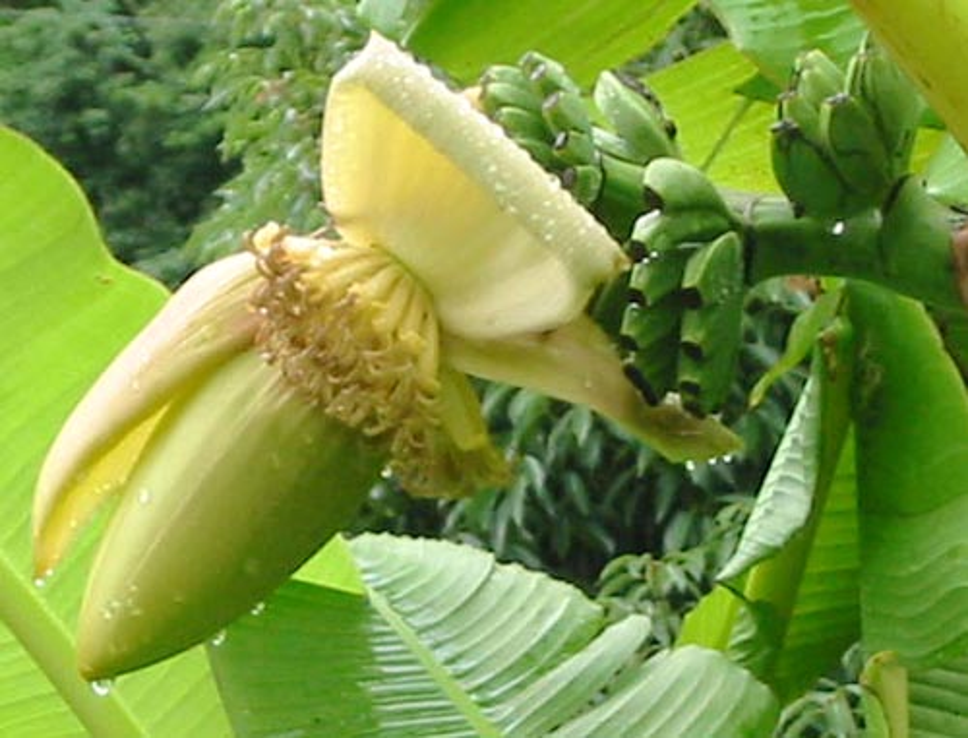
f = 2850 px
Between the large green leaf at (467, 661) and the spot at pixel (649, 138), the nearer to the camera turns out to be the spot at pixel (649, 138).
The 3D distance between the unripe banana at (711, 324) and the large green leaf at (467, 661) comes to 0.462 m.
The actual distance between the banana flower bud at (337, 369) and the spot at pixel (953, 283) is close to 0.245 m.
The image puts the banana flower bud at a depth of 1.121 m.
The z-distance from the camera to the unripe banana at (711, 324) is 1.122 m.
